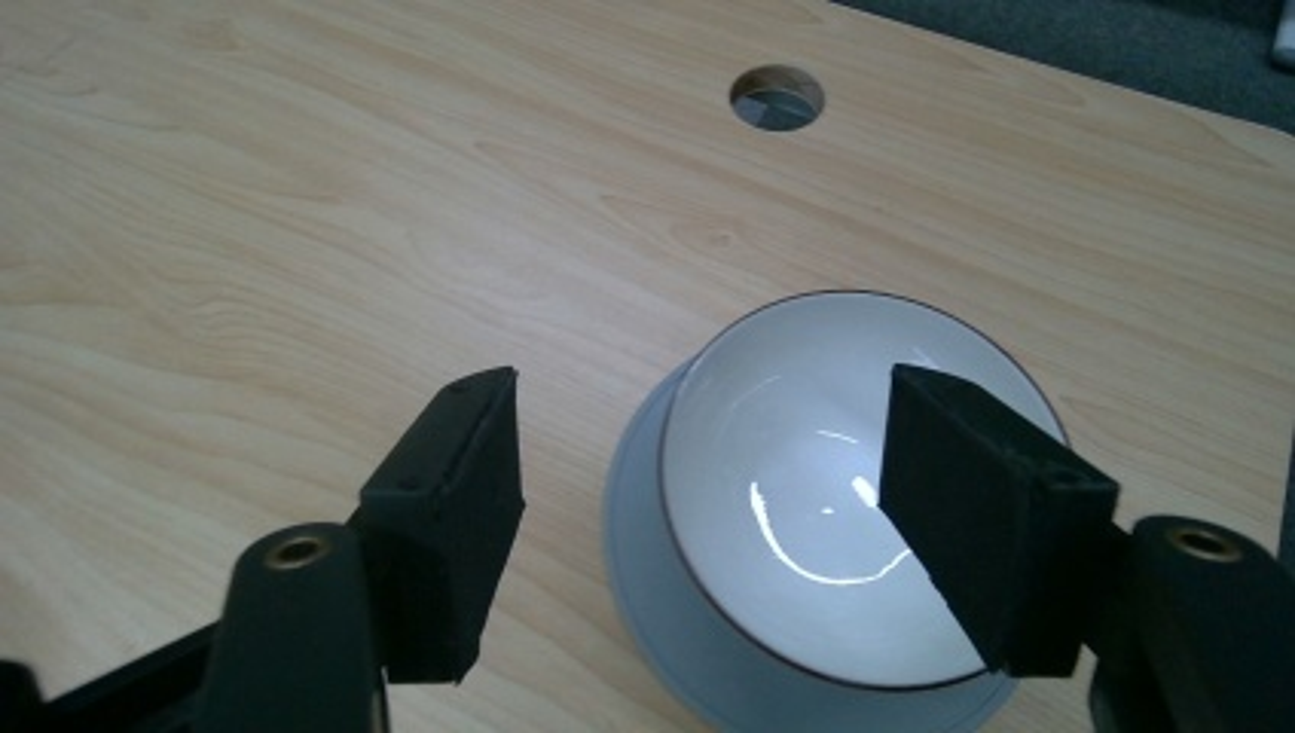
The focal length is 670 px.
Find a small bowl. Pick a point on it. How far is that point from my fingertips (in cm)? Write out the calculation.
Where the fingertips would meet: pixel (699, 404), depth ≈ 11.2 cm
Small bowl: pixel (801, 563), depth ≈ 17.9 cm
Ahead = object depth − fingertip depth = 17.9 − 11.2 = 6.7 cm
Right of the fingertips ≈ 3.3 cm
Down from the fingertips ≈ 4.7 cm
Straight-line distance = √(ahead² + right² + down²) = √(6.7² + 3.3² + 4.7²) = 8.8 cm
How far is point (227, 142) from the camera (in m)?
0.345
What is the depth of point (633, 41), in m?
0.366
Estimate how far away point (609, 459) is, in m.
0.262
